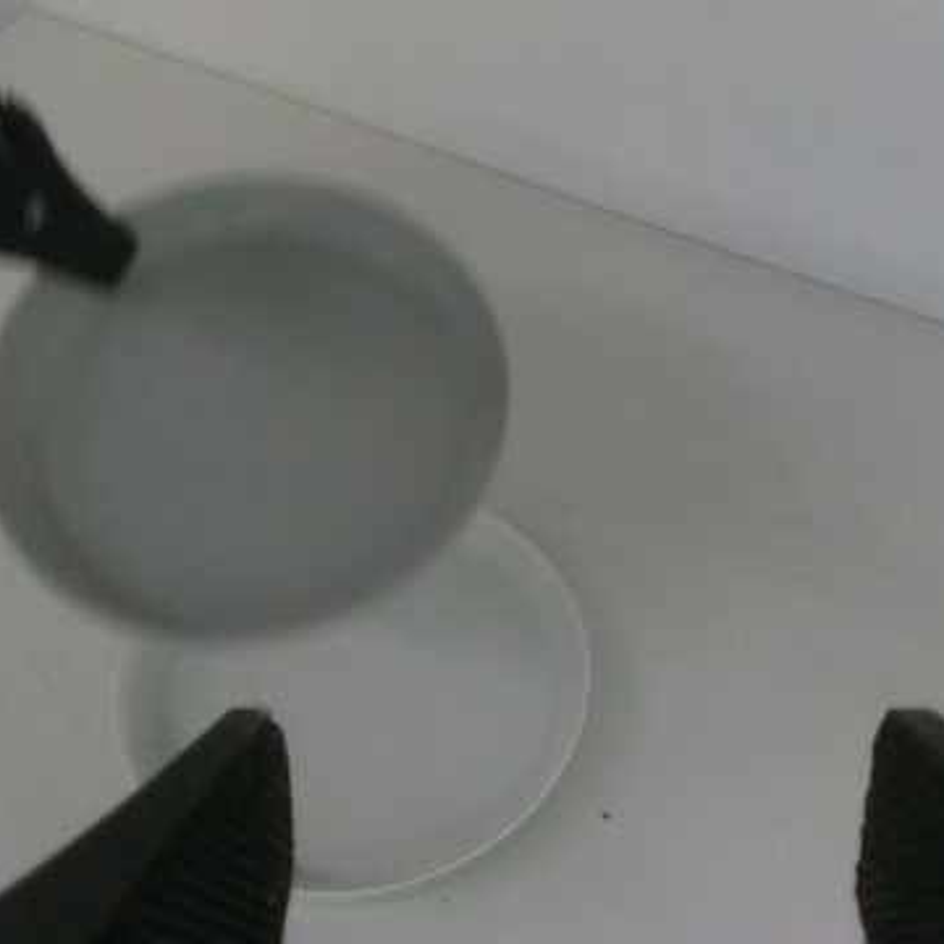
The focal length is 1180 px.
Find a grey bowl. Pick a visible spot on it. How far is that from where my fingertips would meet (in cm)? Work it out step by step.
Where the fingertips would meet: pixel (585, 785), depth ~ 11.9 cm
Grey bowl: pixel (247, 407), depth ~ 44.4 cm
Ahead = object depth - fingertip depth = 44.4 - 11.9 = 32.5 cm
Right of the fingertips ~ -10.8 cm
Down from the fingertips ~ -5.5 cm
Straight-line distance = sqrt(ahead**2 + right**2 + down**2) = sqrt(32.5**2 + (-10.8)**2 + (-5.5)**2) = 34.7 cm
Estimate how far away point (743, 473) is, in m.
0.574
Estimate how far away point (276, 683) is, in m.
0.497
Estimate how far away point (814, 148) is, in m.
0.615
